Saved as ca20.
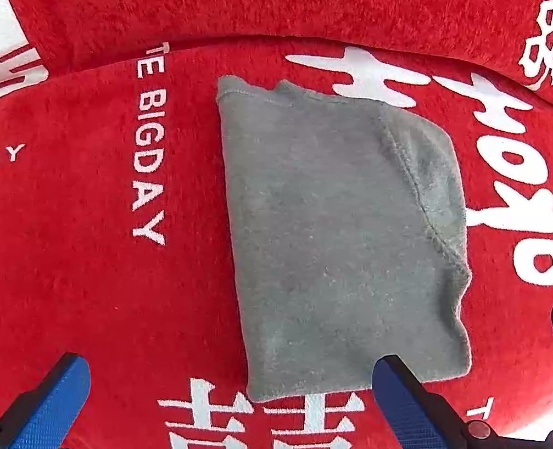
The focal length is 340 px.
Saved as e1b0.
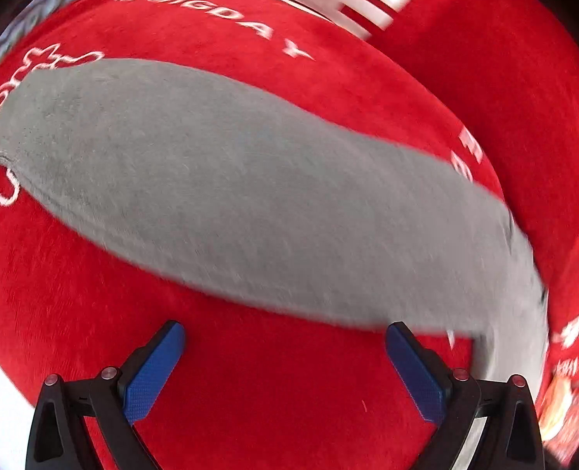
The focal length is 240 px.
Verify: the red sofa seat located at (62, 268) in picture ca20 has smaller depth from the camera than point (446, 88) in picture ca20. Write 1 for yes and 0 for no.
1

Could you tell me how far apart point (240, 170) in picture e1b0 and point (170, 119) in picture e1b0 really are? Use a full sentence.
The direct distance between point (240, 170) in picture e1b0 and point (170, 119) in picture e1b0 works out to 0.044 m.

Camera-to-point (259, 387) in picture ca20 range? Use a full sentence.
Point (259, 387) in picture ca20 has a depth from the camera of 0.256 m.

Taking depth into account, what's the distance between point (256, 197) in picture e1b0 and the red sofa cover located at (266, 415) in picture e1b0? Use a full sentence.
The Euclidean distance from point (256, 197) in picture e1b0 to the red sofa cover located at (266, 415) in picture e1b0 measures 0.090 m.

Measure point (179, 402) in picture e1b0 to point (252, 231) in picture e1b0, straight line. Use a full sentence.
A straight line from point (179, 402) in picture e1b0 to point (252, 231) in picture e1b0 would be 0.077 m long.

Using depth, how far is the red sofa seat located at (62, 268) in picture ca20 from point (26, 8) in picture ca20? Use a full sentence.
The straight-line distance between the red sofa seat located at (62, 268) in picture ca20 and point (26, 8) in picture ca20 is 0.341 m.

